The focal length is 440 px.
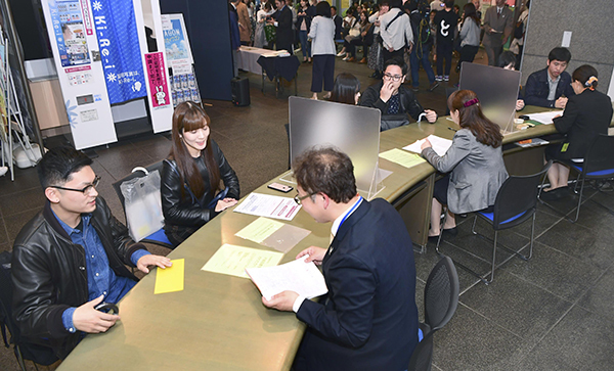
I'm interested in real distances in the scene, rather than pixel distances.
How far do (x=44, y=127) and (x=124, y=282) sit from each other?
4571 millimetres

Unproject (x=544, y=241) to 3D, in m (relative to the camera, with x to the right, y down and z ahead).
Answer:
(1.94, 0.46, 3.57)

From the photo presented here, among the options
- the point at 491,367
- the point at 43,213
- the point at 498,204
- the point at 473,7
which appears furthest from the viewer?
the point at 473,7

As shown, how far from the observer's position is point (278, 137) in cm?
606

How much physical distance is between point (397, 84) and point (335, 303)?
105 inches

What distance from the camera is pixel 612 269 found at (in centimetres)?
319

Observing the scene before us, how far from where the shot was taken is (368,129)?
2.51 m

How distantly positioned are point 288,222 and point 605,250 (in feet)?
8.75

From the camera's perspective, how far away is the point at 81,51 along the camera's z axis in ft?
16.2

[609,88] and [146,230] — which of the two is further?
[609,88]

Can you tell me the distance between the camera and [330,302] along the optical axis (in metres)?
1.70

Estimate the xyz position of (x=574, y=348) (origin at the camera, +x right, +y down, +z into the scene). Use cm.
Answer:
(154, 94, 252)

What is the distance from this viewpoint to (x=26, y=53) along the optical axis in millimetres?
5516

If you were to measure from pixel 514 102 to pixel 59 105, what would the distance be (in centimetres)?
546

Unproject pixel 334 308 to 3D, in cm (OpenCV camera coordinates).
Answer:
(10, 47, 166)

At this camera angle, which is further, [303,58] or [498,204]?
[303,58]

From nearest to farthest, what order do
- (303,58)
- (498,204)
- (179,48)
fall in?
(498,204)
(179,48)
(303,58)

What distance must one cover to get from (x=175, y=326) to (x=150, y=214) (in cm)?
119

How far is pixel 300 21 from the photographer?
433 inches

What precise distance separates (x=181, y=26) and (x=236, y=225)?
4.91 meters

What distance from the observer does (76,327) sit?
1.59 metres

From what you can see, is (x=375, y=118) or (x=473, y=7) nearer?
(x=375, y=118)

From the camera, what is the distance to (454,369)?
93.8 inches
